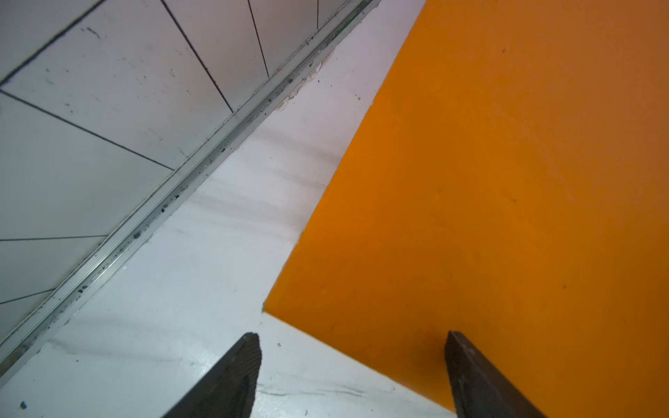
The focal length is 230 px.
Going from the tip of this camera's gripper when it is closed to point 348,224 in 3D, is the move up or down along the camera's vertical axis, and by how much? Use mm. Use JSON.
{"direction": "up", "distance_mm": 45}

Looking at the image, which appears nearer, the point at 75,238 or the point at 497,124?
the point at 497,124

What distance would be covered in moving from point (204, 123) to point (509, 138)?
0.241 meters

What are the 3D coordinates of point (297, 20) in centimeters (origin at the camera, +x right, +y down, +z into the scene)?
(-4.4, -17.5, 23.2)

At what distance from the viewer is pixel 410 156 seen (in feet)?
0.334

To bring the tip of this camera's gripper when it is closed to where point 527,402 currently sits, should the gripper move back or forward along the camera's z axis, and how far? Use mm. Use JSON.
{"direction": "back", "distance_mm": 40}

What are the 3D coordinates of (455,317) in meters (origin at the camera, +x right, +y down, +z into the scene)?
(0.045, 0.040, 0.092)

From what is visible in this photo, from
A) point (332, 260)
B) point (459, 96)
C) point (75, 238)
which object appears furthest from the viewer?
point (75, 238)

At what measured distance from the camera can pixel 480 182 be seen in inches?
4.19

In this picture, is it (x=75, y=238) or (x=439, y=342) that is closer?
(x=439, y=342)

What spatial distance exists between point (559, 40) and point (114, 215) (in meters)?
0.321

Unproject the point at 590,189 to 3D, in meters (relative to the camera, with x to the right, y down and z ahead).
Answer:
(0.123, -0.009, 0.115)

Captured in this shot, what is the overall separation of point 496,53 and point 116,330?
0.298 meters

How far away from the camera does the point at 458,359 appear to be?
0.081 m

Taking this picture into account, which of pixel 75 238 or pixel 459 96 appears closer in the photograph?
pixel 459 96

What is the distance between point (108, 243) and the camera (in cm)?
18.8

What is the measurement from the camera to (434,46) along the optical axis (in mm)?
108

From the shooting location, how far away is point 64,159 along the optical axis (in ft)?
0.480

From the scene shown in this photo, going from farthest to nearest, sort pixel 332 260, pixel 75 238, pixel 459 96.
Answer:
pixel 75 238
pixel 459 96
pixel 332 260

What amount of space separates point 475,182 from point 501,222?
0.067 ft

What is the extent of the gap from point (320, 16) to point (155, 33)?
0.556 feet

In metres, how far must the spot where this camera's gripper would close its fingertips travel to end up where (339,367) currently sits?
0.126

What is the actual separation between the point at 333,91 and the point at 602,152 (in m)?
0.193

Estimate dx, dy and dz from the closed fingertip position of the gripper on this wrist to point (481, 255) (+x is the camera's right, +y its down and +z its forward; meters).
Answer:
(0.059, -0.032, 0.005)

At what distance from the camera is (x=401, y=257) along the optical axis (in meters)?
0.092

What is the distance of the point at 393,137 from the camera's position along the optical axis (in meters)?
0.101

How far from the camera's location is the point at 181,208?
195mm
